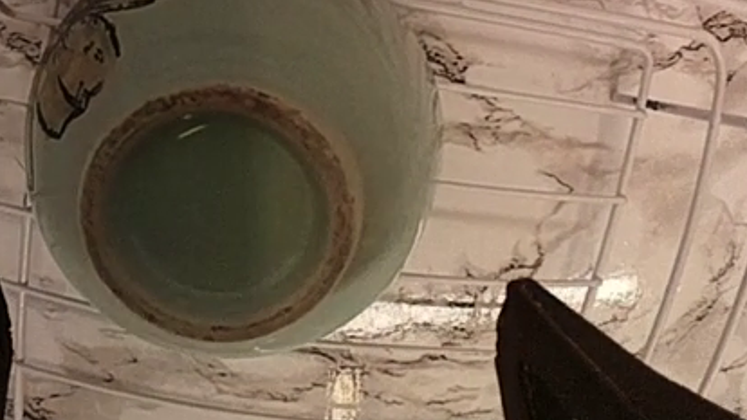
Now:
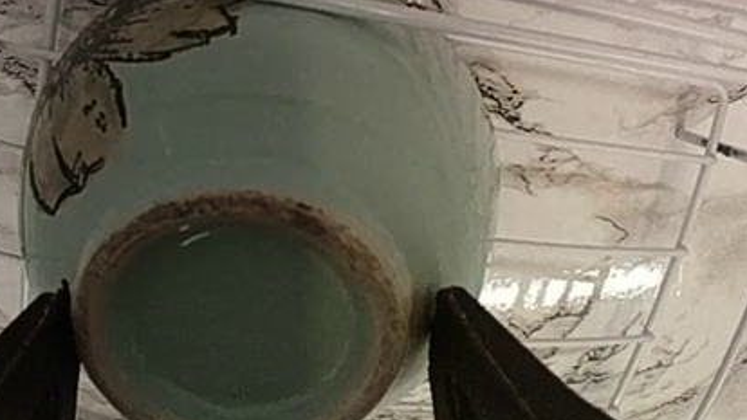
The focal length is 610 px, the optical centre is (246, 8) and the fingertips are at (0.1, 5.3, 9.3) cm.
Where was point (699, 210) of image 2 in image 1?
[635, 163]
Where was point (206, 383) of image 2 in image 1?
[186, 266]
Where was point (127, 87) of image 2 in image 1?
[119, 28]
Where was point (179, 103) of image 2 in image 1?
[162, 36]
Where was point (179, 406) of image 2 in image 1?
[161, 288]
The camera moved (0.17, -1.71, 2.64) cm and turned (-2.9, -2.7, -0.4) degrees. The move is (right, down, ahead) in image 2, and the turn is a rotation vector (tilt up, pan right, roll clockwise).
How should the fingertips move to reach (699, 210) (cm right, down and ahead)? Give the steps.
In image 1: (635, 163)
Lens distortion: too large to triangulate
Depth by eye ≈ 15.9 cm
Right of the camera ≈ 15.3 cm
Down from the camera ≈ 6.8 cm
Offset = (right, down, depth) − fingertips = (15.3, 6.8, 15.9) − (0.1, 5.3, 9.3) = (15.2, 1.5, 6.6) cm
If I closed now, would that point be between the fingertips? no
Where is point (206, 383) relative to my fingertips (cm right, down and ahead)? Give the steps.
In image 1: (186, 266)
Lens distortion: too large to triangulate
Depth by eye ≈ 8.6 cm
Right of the camera ≈ -0.6 cm
Down from the camera ≈ 6.0 cm
Offset = (right, down, depth) − fingertips = (-0.6, 6.0, 8.6) − (0.1, 5.3, 9.3) = (-0.7, 0.7, -0.7) cm
If I closed now, would that point be between the fingertips? yes
